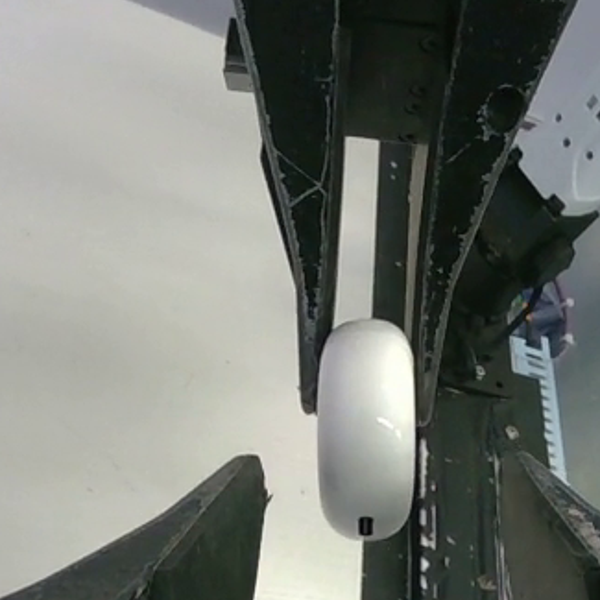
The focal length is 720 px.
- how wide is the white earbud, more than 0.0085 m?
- Yes
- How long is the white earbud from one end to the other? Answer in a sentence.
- I'd guess 0.046 m.
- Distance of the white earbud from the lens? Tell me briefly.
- Depth: 0.148 m.
